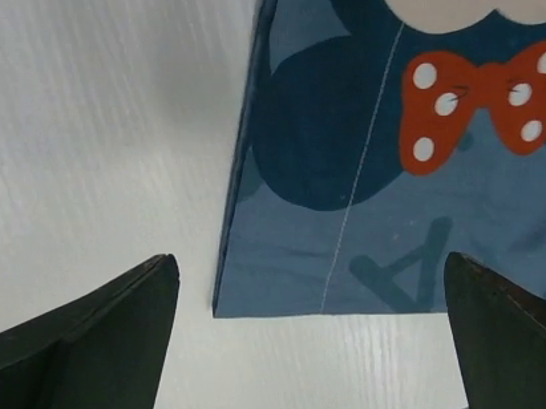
The Euclidean distance from the bare table at (48, 81) to point (464, 130) measures 15.4cm.
The depth gap between point (33, 36) and the farther point (490, 21) is 3.1cm.
Between point (93, 353) and the bare table at (48, 81), the nearer to the camera turns out to be point (93, 353).
Of point (52, 85) and point (217, 182), the more distant from the viewpoint is point (217, 182).
